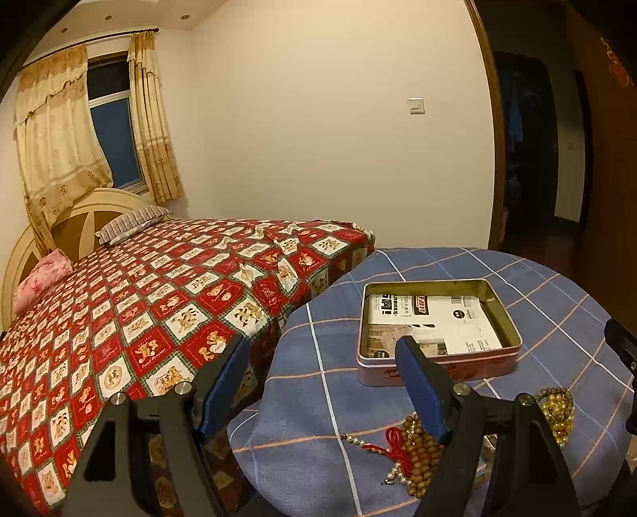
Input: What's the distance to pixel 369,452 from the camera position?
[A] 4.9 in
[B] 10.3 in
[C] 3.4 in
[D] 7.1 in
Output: D
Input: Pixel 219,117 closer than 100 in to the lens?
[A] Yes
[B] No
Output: A
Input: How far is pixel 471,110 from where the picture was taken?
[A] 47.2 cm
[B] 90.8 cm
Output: B
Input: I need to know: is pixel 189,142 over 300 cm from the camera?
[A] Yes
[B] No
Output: B
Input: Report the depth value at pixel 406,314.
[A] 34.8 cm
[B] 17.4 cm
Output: A
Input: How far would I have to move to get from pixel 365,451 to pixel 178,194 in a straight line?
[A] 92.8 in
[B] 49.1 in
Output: A
